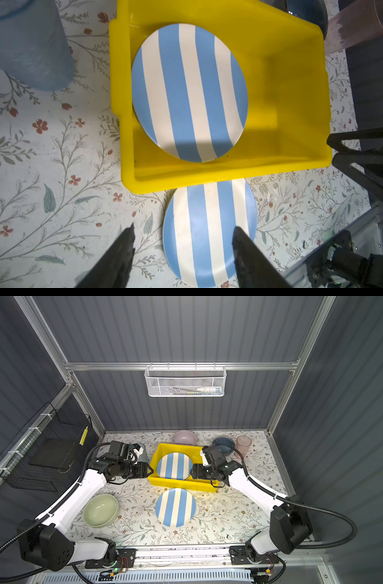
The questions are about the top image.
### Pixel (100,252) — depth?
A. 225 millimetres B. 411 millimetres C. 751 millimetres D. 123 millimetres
A

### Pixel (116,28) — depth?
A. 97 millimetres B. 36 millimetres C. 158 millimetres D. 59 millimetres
C

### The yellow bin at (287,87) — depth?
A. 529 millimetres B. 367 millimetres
B

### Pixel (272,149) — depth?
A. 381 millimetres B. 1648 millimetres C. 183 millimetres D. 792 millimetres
A

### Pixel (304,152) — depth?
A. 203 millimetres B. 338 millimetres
B

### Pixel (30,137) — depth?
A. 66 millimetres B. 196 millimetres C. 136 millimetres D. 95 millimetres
B

